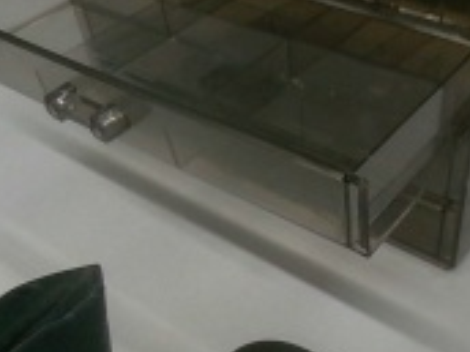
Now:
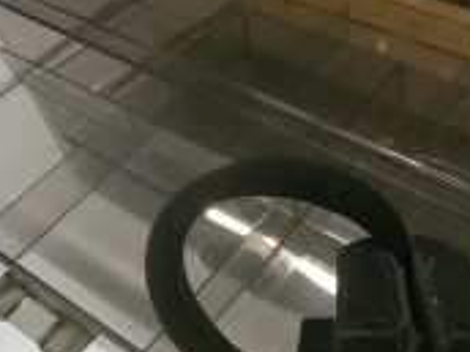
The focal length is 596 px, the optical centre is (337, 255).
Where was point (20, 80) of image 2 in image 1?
[74, 1]
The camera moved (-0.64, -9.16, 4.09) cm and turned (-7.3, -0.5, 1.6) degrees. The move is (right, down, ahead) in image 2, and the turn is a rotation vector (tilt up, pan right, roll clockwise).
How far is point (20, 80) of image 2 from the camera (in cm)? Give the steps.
In image 1: (74, 1)
Lens distortion: small
Corrected for the turn = (74, 1) rotated by (7.3, 0.5, -1.6) degrees = (55, -85)
Shift in y = -85 − 80 = -165 px
Pixels from centre = -85 − 255 = -340 px
Depth = (focal length × move down − pixels from centre × move ahead) ÷ shift = (596 × (-9.16) − (-340) × 4.09) ÷ (-165) = (-5459.36 − (-1390.6)) ÷ (-165) = -4068.76 ÷ (-165) = 24.7 cm
